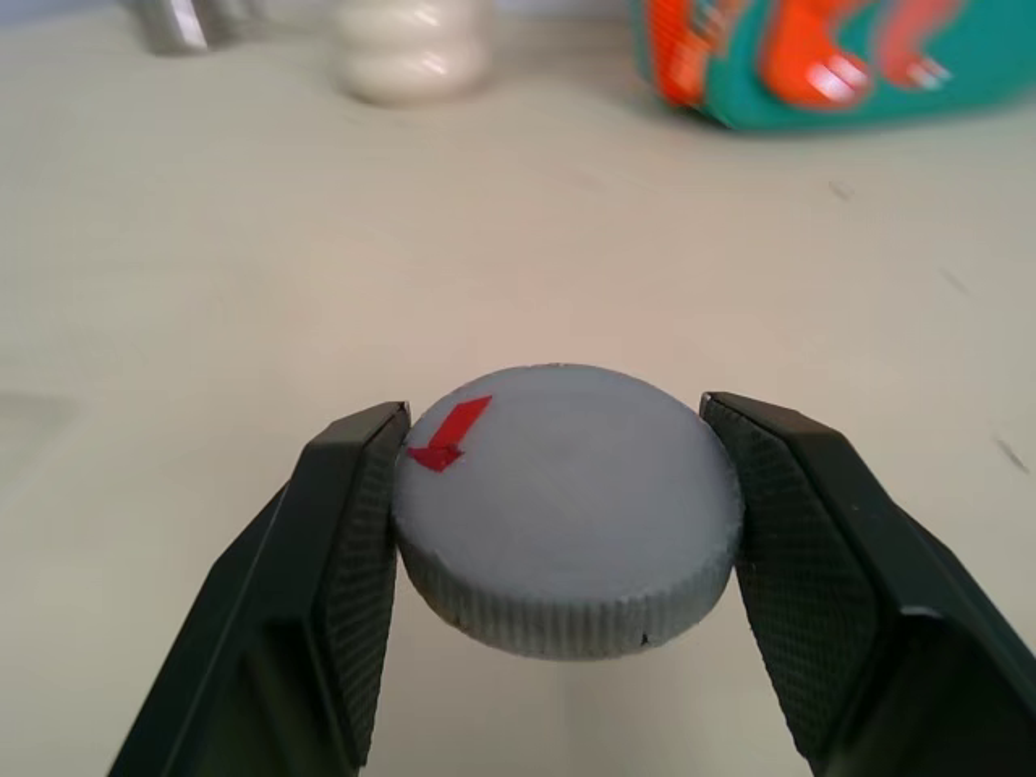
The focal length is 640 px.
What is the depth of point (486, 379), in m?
0.100
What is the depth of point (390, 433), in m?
0.086
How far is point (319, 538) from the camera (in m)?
0.064
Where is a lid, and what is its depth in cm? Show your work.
Location: (567, 504)
Endpoints: (392, 512), (742, 512)
Apparent size = 742 - 392 = 350 px
Physical size ~ 4.3 cm
Depth = focal length * physical size / apparent size = 640 * 4.3 / 350 = 7.9 cm
